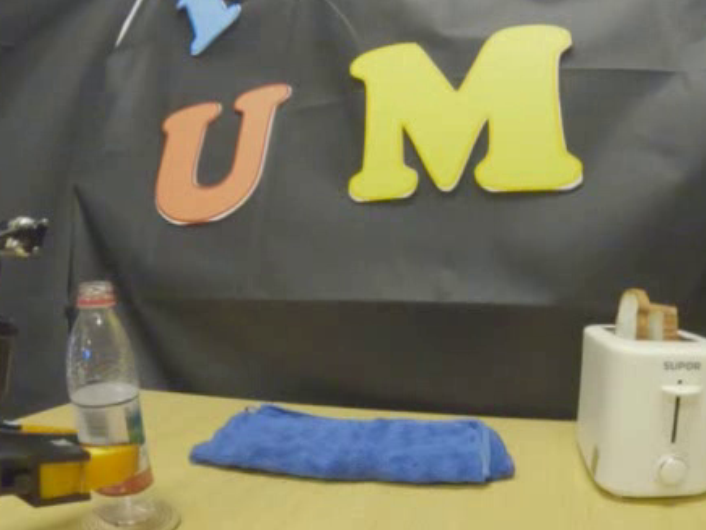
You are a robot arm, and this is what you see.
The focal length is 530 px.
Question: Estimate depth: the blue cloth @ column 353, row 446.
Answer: 567 mm

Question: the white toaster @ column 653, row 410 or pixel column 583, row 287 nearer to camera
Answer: the white toaster @ column 653, row 410

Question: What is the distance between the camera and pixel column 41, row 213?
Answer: 1306 mm

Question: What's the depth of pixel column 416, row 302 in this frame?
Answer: 824 mm

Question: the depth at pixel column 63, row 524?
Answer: 391 mm

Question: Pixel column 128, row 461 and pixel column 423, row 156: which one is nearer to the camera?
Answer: pixel column 128, row 461

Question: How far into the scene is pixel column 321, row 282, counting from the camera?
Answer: 916 mm

